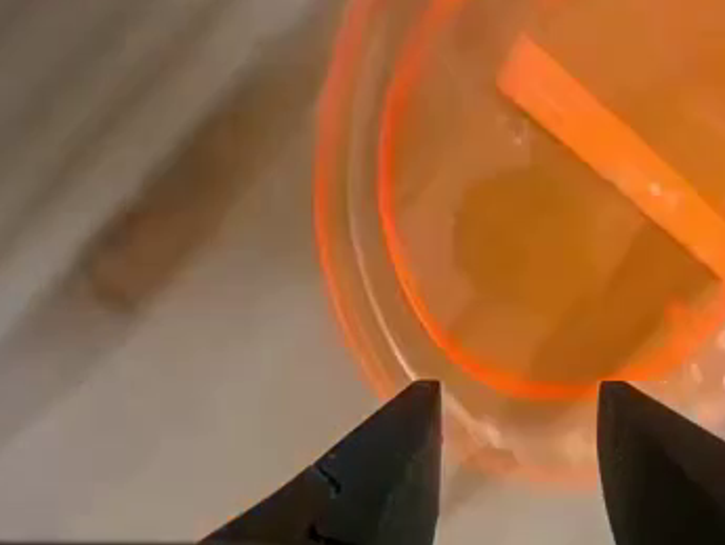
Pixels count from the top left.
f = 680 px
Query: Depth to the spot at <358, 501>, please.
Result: 6.6 cm.
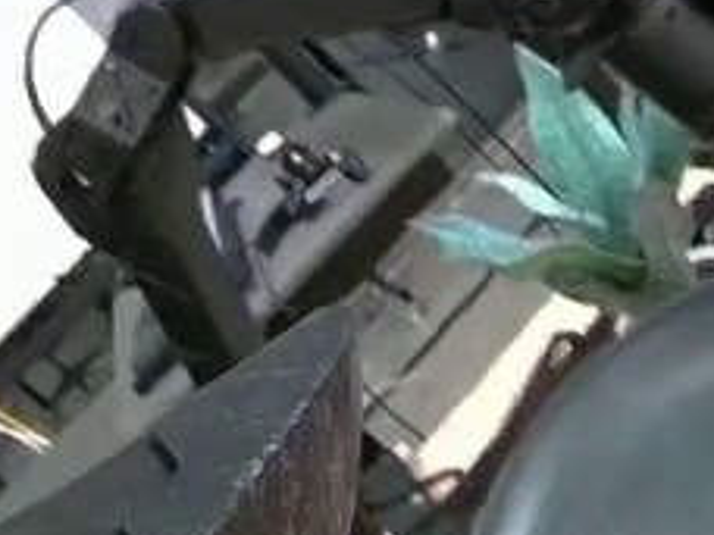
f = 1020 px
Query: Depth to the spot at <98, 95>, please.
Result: 49.6 cm.
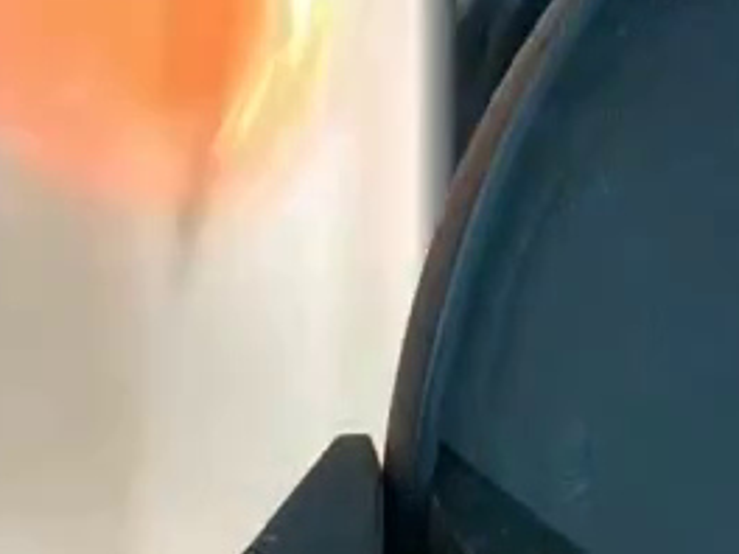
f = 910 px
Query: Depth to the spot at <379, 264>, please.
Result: 37.4 cm.
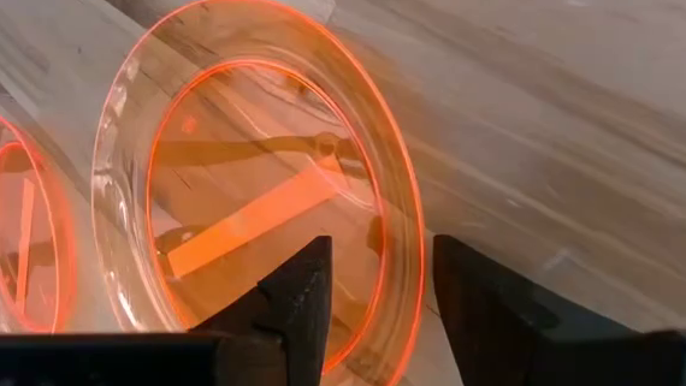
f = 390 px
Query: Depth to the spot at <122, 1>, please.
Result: 17.5 cm.
